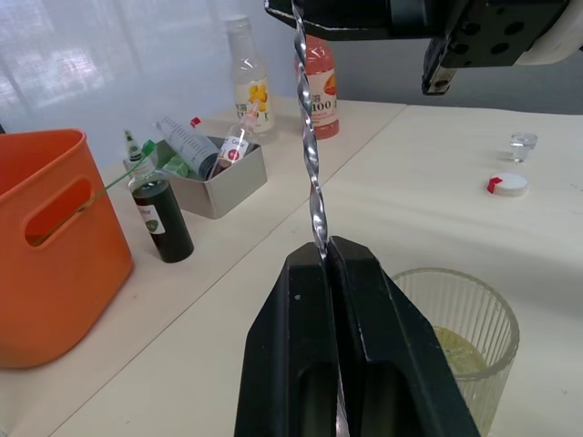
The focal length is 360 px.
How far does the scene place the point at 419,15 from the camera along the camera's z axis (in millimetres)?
144

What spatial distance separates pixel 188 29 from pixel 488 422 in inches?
37.22

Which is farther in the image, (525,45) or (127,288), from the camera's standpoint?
(127,288)

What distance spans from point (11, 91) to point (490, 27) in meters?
0.745

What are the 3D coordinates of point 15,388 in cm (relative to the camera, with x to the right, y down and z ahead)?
(-22.9, 14.2, 29.2)

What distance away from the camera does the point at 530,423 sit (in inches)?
8.21

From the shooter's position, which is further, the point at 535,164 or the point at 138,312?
the point at 535,164

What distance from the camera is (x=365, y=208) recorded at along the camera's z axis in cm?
41.6

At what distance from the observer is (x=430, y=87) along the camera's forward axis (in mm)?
181

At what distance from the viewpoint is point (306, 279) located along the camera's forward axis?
70mm

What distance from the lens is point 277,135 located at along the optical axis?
0.617 m

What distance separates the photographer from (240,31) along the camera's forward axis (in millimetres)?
531

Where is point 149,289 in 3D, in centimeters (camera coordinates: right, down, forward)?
(-14.5, 7.4, 36.5)

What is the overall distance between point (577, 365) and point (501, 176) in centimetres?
23.2

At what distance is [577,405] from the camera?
0.697 feet

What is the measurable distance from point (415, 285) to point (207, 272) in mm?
233

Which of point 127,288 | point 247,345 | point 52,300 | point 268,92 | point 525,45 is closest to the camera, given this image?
point 247,345

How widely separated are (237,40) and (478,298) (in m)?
0.500

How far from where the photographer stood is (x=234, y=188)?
45.6cm

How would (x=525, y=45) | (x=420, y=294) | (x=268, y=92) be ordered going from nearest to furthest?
(x=525, y=45)
(x=420, y=294)
(x=268, y=92)

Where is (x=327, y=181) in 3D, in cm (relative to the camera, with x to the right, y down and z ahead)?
(4.9, -4.9, 48.4)
